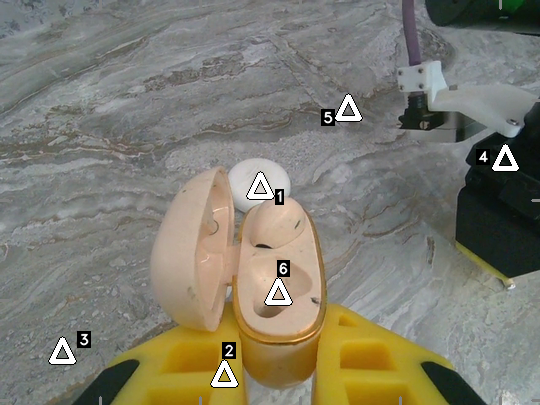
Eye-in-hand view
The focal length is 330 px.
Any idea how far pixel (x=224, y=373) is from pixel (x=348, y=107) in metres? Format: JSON {"result_m": 0.321}
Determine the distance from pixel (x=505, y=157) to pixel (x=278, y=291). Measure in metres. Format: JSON {"result_m": 0.133}
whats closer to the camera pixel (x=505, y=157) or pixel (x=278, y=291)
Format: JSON {"result": "pixel (x=278, y=291)"}
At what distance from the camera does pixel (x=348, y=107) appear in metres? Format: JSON {"result_m": 0.341}
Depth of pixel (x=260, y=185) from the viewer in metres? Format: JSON {"result_m": 0.244}
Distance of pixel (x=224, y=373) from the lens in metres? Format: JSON {"result_m": 0.062}
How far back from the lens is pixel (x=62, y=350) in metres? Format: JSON {"result_m": 0.188}
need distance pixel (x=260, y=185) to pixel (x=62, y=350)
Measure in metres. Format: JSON {"result_m": 0.159}
